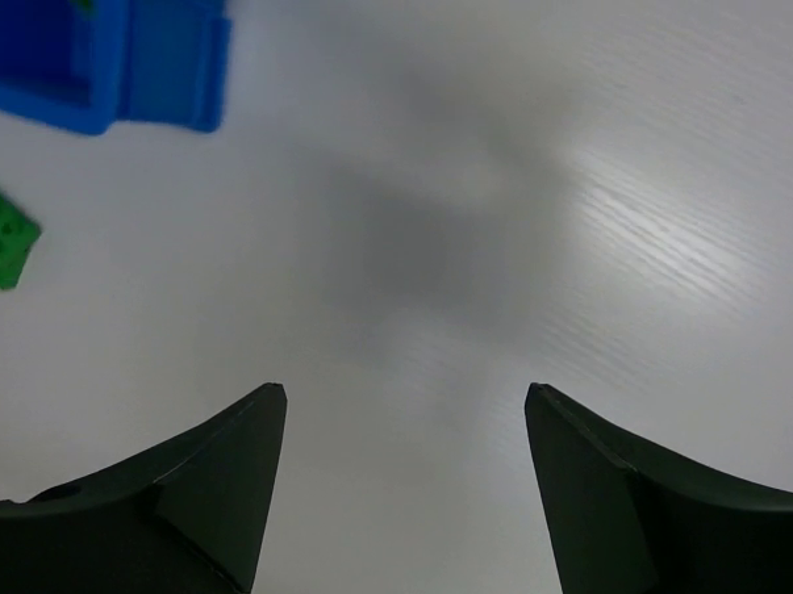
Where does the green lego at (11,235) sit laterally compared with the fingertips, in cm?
left 23.1
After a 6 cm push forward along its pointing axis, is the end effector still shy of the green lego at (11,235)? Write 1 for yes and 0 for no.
1
